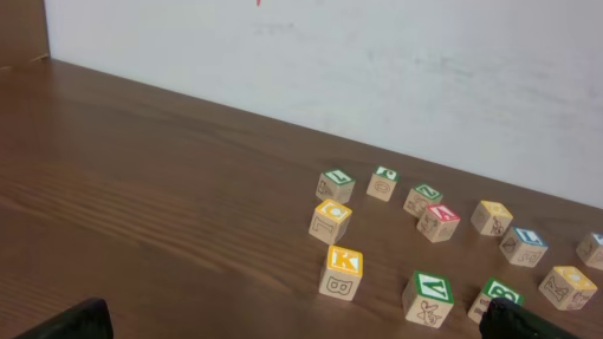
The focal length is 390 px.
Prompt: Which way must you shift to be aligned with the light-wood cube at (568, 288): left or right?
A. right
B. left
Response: A

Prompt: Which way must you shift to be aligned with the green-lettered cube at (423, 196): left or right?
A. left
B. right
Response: B

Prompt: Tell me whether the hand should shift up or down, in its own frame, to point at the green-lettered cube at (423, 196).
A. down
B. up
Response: A

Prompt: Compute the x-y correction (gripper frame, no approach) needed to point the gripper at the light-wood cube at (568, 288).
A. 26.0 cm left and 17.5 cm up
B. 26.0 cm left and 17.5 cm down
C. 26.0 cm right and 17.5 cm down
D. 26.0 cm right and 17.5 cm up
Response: C

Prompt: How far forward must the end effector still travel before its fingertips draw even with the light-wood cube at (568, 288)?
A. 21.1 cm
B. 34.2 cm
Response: A

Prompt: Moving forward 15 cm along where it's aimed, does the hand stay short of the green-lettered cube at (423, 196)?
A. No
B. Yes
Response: B

